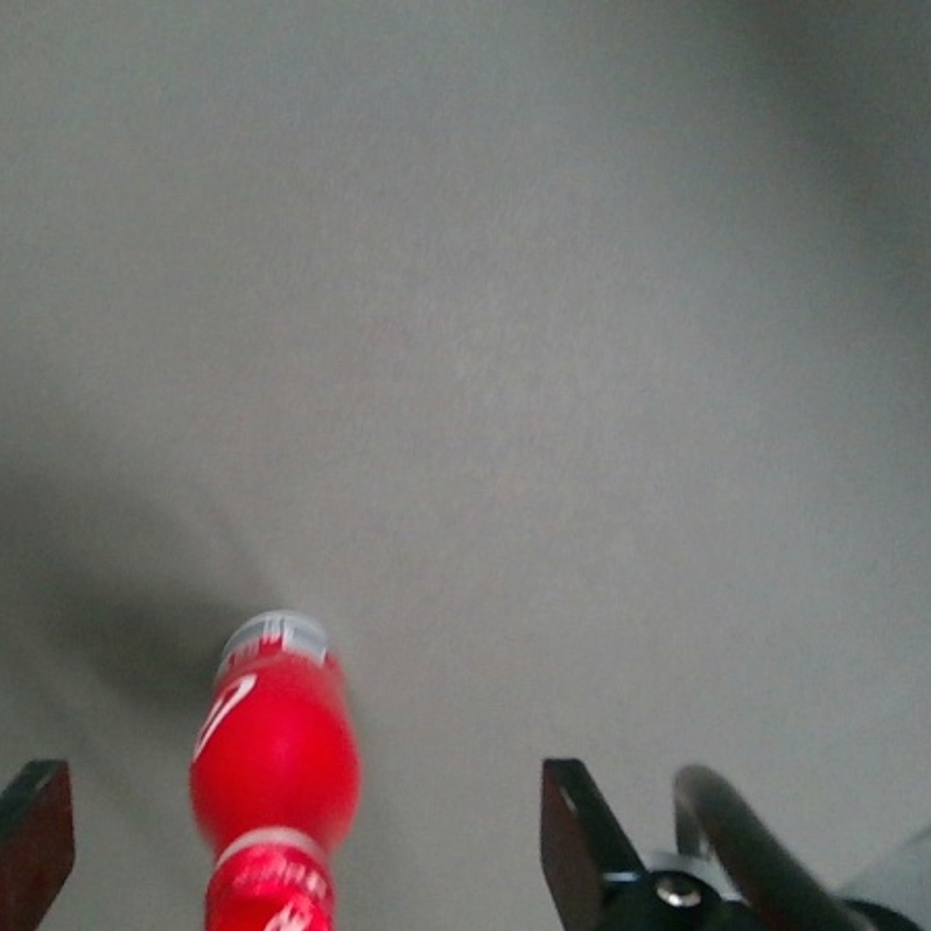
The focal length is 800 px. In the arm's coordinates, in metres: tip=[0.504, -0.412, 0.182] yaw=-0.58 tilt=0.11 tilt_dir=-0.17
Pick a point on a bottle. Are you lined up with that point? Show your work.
Bottle: at (276, 766)
Where the gripper would land: (284, 589)
Gap right in the picture ≈ -0.004 m
Gap up in the picture ≈ -0.017 m
Picture right, in the arm's axes = (cos(yaw), sin(yaw)) = (cos(-0.58), sin(-0.58)) = (0.836, -0.548)
Picture up, in the arm's axes = (-sin(yaw), cos(yaw)) = (0.548, 0.836)
Move = gap right × picture right + gap up × picture up = -0.004 × (0.836, -0.548) + (-0.017) × (0.548, 0.836) = (-0.013, -0.012) m
Goal = tip + move = (0.504, -0.412) + (-0.013, -0.012) = (0.491, -0.424) m
Distance to move = √((-0.013)² + (-0.012)²) = 0.018 m
Lined up (within 0.02 m)? 0.018 < 0.02, so yes
